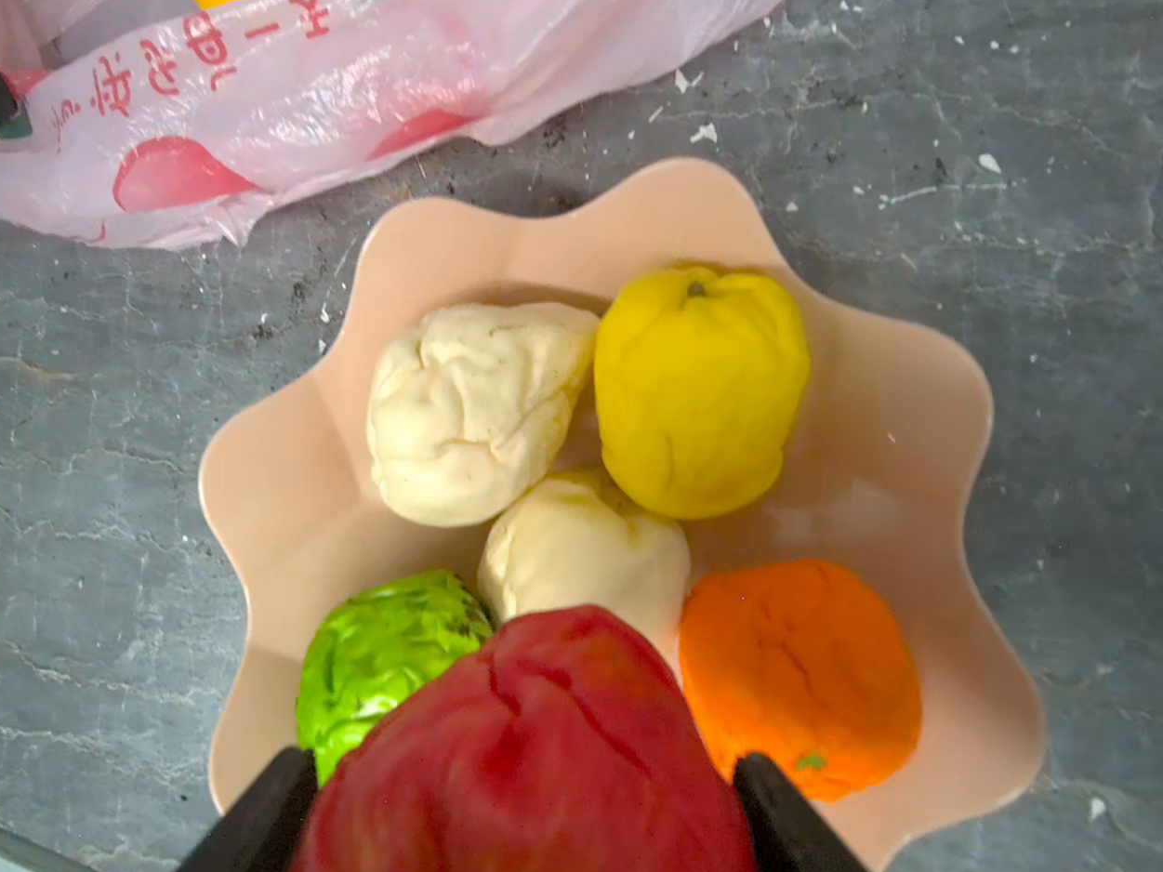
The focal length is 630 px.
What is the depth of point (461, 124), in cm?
20.8
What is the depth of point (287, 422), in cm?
21.5
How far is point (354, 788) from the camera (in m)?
0.081
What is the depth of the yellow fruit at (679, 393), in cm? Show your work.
Real span: about 5.7 cm
Edge pixels: (596, 393), (802, 393)
Span in pixels = 802 - 596 = 206 px
Depth = focal length * real span / span in pixels = 630 * 5.7 / 206 = 17.4 cm
